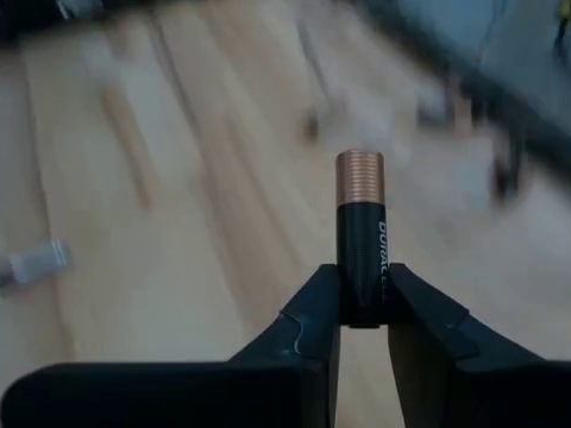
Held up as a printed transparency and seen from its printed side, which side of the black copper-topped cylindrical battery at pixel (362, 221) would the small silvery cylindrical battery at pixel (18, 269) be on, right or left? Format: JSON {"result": "left"}
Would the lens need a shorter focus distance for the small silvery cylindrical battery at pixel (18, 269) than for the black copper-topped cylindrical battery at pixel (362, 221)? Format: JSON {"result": "no"}
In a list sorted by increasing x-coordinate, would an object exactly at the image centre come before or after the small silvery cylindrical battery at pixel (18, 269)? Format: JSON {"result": "after"}
